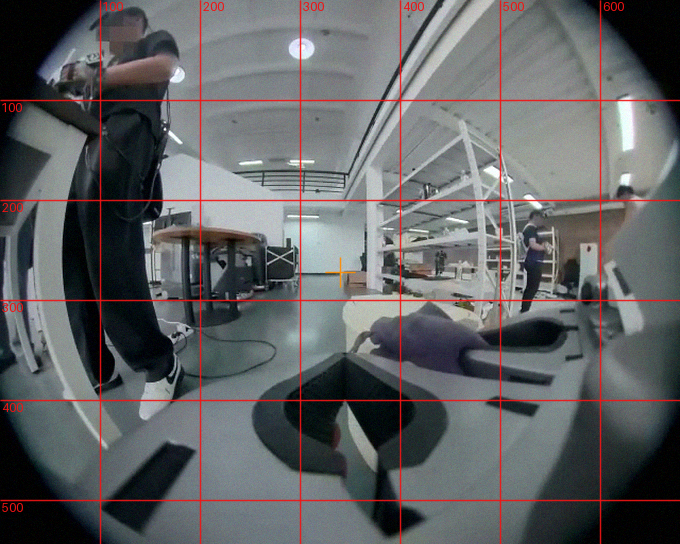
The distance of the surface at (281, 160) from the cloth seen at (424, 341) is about 8.68 meters.
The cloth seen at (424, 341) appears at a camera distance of 0.13 meters.
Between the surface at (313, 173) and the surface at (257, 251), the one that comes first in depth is the surface at (257, 251).
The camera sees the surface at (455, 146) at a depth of 1.00 meters.
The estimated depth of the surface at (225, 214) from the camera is 3.05 meters.
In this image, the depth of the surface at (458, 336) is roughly 0.12 meters.
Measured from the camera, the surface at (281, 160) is 6.32 meters away.
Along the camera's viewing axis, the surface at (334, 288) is 3.07 meters out.
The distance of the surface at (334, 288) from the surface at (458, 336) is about 2.97 meters.
